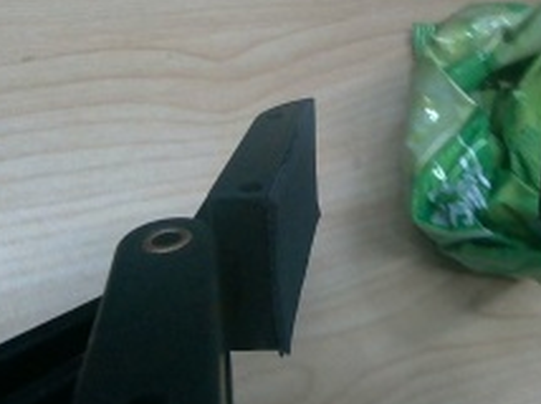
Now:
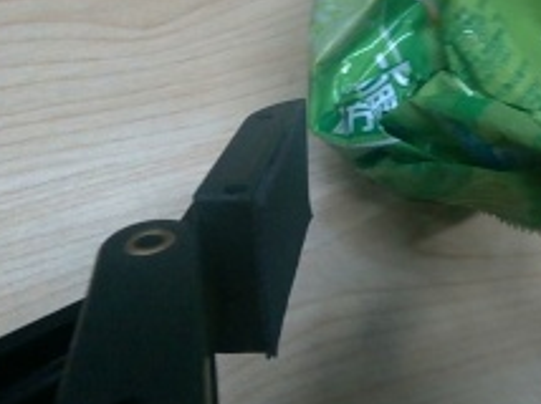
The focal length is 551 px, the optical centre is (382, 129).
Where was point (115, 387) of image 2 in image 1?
on the gripper
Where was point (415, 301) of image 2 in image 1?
[482, 355]
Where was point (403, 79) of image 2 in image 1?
[485, 181]
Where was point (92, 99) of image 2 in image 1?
[186, 179]
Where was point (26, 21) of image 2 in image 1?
[111, 102]
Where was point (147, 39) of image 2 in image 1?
[226, 122]
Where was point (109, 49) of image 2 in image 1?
[194, 131]
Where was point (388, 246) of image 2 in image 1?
[455, 309]
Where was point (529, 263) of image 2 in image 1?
out of view
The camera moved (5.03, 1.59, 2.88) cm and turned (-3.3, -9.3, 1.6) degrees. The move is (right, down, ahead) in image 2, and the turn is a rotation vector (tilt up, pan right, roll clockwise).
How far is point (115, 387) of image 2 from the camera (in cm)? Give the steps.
Same point in image 1: it moves with the camera, so can't triangulate
Depth ≈ 5.0 cm
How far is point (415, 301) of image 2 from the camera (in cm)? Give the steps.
Same point in image 1: (482, 355)
Lens distortion: small
With the camera's turn undone = (482, 355) rotated by (3.3, 9.3, -1.6) degrees = (581, 324)
Disparity in x = 581 - 415 = 166 px
Pixels from centre = 581 - 382 = 199 px
Depth = (focal length * move right - pixels from centre * move ahead) / disparity = (551 * 5.03 - 199 * 2.88) / 166 = (2771.53 - 573.12) / 166 = 2198.41 / 166 = 13.2 cm
